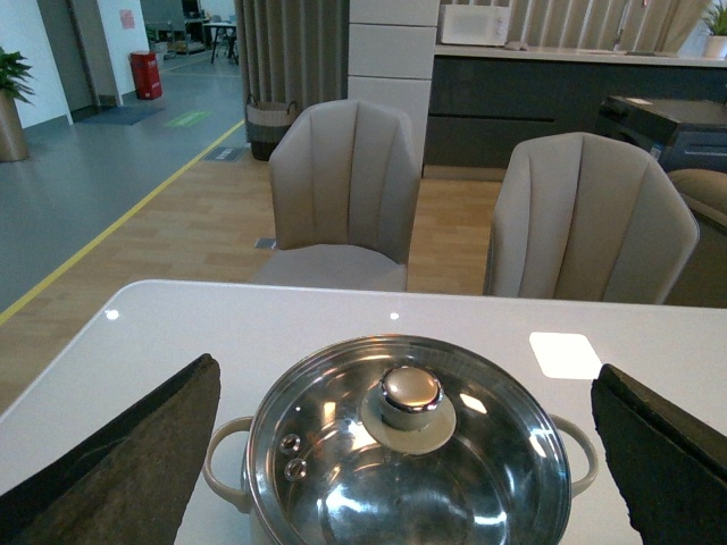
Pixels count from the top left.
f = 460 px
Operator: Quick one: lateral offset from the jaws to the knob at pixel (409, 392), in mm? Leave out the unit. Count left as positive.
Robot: -23
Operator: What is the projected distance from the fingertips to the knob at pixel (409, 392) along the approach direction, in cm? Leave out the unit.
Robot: 15.3
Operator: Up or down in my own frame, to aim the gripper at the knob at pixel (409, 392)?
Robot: down
